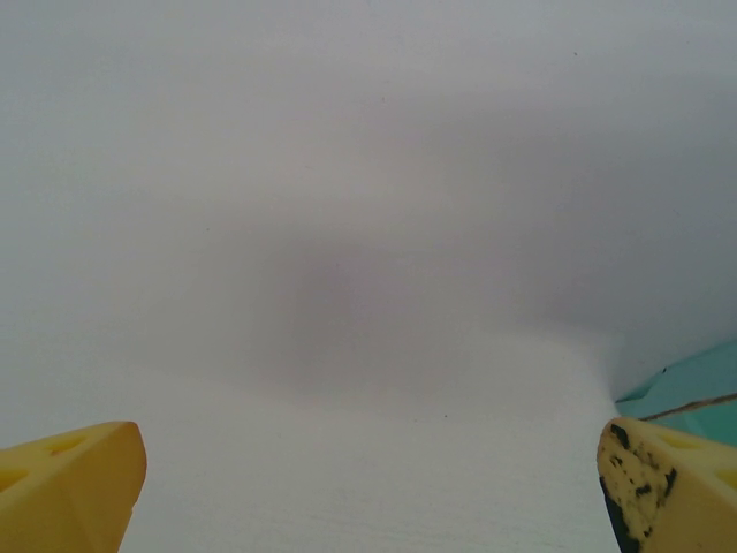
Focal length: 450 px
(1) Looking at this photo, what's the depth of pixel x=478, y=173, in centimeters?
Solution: ~25.9 centimeters
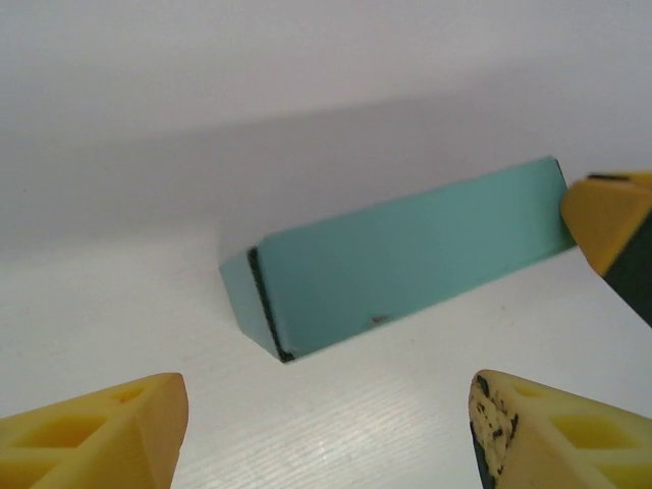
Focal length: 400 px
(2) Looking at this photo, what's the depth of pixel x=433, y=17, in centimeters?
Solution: ~29.0 centimeters
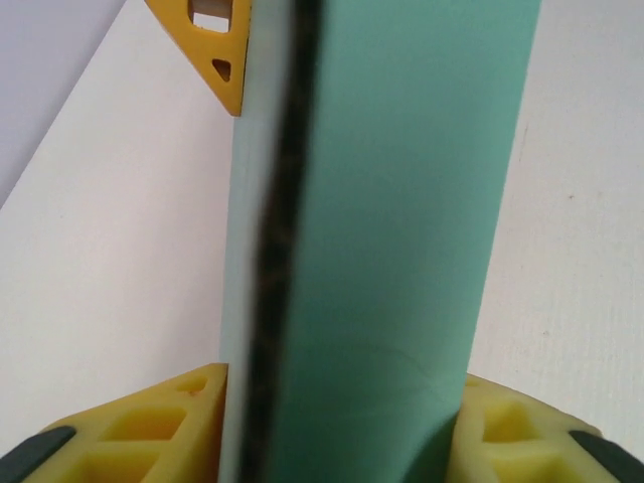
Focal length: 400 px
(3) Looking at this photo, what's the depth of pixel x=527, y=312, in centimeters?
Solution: ~20.7 centimeters
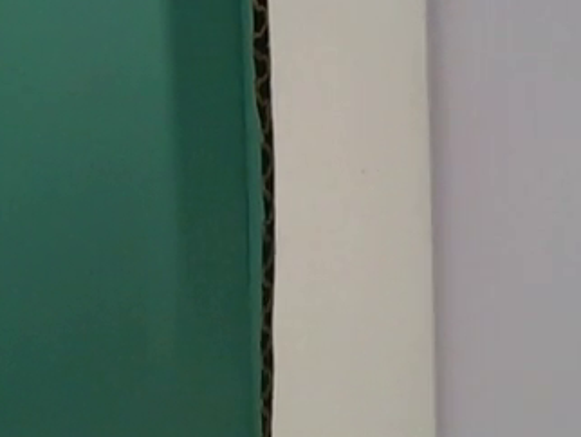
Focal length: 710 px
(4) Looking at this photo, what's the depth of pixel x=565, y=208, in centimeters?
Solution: ~46.9 centimeters
